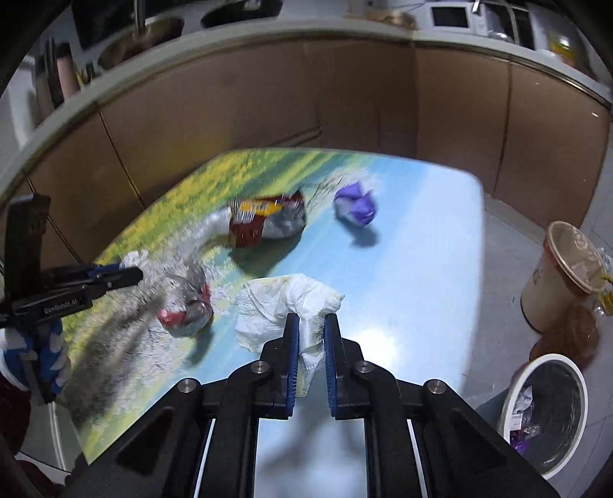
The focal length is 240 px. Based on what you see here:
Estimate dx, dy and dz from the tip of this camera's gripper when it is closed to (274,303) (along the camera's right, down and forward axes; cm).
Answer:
(-2.3, -1.1, 1.3)

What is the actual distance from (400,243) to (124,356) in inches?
12.41

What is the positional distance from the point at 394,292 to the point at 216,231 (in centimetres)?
20.7

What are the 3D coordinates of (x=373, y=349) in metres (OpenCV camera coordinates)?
(0.044, 0.063, 0.157)

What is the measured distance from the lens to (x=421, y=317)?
165mm

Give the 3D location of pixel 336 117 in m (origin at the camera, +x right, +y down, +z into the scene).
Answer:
(0.083, -0.476, 0.674)

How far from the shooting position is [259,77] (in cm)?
46.9

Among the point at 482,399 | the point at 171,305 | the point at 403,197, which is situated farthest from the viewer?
the point at 482,399

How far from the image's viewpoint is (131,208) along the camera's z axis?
18.08 inches

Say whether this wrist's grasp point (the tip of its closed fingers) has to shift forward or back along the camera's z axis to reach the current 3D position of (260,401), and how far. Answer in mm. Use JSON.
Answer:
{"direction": "back", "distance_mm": 66}

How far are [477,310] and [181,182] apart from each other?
0.590m

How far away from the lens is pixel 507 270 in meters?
0.647

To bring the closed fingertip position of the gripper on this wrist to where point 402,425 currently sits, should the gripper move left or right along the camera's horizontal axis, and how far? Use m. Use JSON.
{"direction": "right", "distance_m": 0.023}

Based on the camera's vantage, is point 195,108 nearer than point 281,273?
No

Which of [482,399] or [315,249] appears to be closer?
[315,249]

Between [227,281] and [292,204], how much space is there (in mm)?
102

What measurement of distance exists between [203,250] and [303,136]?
1.777 ft

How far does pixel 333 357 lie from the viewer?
0.281 ft

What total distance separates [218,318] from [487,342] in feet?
2.276

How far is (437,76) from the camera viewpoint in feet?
2.168

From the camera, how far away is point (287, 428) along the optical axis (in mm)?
127

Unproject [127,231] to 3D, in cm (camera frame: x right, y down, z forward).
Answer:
(-38.2, -6.1, 37.8)

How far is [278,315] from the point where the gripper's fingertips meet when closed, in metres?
0.023

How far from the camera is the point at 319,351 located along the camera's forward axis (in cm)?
12.1

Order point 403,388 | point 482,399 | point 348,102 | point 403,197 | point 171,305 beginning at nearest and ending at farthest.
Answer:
point 403,388 → point 171,305 → point 403,197 → point 482,399 → point 348,102

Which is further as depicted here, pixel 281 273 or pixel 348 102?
pixel 348 102

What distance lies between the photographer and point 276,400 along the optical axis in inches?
2.50
